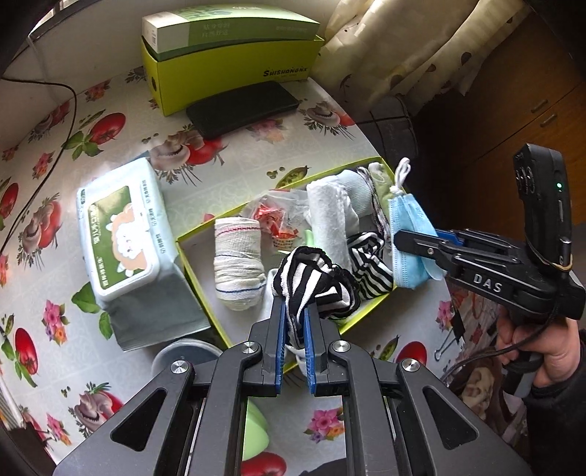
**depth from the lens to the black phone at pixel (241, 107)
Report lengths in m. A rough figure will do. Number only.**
0.28

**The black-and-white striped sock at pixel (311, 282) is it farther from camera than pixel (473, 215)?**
No

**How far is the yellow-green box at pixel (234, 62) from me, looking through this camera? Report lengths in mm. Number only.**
232

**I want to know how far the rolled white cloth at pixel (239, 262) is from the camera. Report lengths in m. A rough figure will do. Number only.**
0.19

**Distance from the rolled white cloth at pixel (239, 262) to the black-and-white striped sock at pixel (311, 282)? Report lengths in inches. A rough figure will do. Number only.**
3

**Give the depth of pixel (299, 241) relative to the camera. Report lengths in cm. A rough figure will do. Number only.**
23

